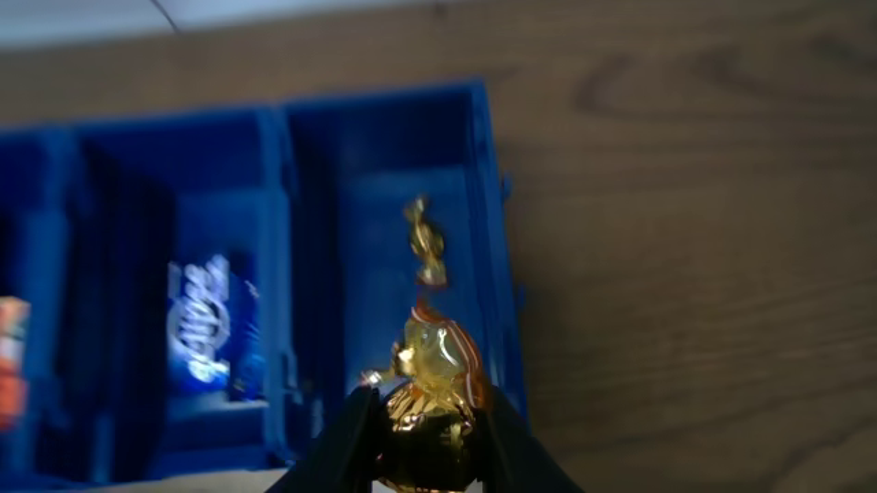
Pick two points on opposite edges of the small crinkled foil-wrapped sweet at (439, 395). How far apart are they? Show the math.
Actual size ≈ 2.0 cm
Edge pixels: (387, 397), (490, 394)
Size in the image = √((490 − 387)² + (397 − 394)²) = 103 px
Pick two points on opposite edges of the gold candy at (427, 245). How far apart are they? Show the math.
Actual size ≈ 5.7 cm
Edge pixels: (418, 196), (435, 286)
Size in the image = √((435 − 418)² + (286 − 196)²) = 92 px
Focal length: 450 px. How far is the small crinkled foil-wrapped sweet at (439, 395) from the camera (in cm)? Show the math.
Distance from the camera = focal length × actual size ÷ size in the image = 450 × 2.0 ÷ 103 = 8.7 cm
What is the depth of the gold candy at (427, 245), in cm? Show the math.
Distance from the camera = focal length × actual size ÷ size in the image = 450 × 5.7 ÷ 92 = 27.9 cm
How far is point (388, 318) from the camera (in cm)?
25.9
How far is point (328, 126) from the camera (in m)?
0.23
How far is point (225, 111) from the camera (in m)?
0.21
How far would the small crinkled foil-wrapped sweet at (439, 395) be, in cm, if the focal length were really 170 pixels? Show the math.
Distance from the camera = focal length × actual size ÷ size in the image = 170 × 2.0 ÷ 103 = 3.3 cm
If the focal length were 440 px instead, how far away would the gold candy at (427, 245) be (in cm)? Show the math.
Distance from the camera = focal length × actual size ÷ size in the image = 440 × 5.7 ÷ 92 = 27.3 cm
